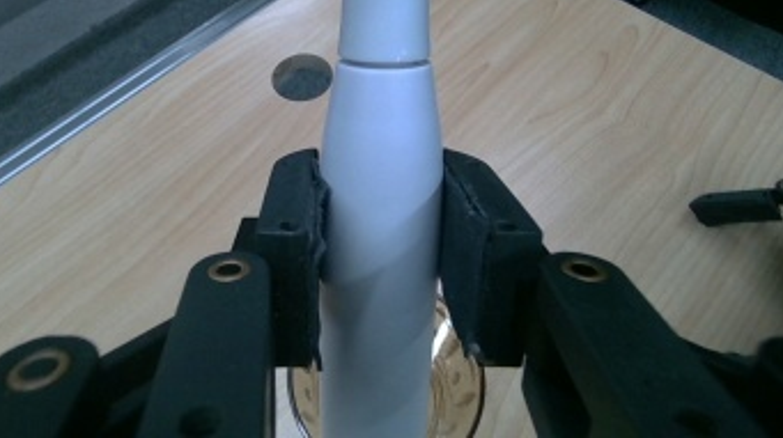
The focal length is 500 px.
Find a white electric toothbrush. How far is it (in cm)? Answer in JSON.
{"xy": [382, 138], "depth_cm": 8.8}
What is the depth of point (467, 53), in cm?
40.6
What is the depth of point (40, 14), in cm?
135.5
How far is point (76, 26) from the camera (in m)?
1.324
